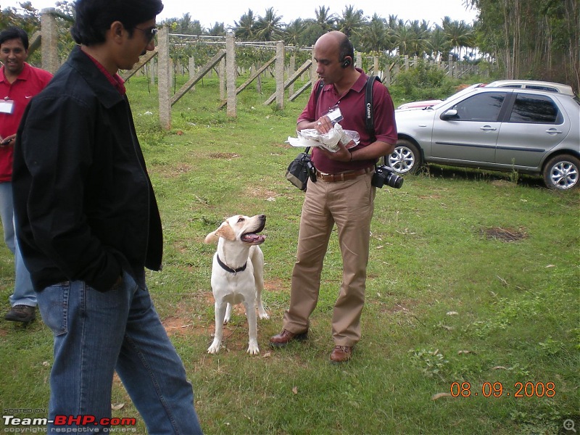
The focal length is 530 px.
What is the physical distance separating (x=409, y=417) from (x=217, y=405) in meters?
1.23

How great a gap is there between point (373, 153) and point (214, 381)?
1956 mm

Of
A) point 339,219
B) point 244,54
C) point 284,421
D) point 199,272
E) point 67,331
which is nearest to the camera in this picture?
point 67,331

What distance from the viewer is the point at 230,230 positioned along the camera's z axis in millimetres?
3930

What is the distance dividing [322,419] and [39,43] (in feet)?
33.8

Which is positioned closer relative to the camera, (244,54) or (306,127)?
(306,127)

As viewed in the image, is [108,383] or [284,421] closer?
[108,383]

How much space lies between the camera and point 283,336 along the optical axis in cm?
423

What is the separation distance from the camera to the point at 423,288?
5477 mm

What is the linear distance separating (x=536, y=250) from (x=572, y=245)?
575 mm

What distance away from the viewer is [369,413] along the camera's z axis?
3.34 meters

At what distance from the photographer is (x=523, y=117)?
1020 cm

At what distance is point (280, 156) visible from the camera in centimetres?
1193

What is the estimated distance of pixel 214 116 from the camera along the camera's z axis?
1686 cm

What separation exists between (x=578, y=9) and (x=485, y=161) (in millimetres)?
8754

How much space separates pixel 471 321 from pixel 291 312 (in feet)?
5.45

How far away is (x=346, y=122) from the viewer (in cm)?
382

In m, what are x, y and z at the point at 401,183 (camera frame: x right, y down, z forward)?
(0.84, -0.26, 3.97)

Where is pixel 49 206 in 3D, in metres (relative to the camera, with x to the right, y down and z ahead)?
(-0.80, -0.04, 1.75)

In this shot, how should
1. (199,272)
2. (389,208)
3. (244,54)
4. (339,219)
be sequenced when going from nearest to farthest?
(339,219), (199,272), (389,208), (244,54)

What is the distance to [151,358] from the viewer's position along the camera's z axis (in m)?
2.30

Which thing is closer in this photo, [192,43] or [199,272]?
[199,272]

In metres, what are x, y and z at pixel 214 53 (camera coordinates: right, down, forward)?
(-3.59, -7.86, 25.28)
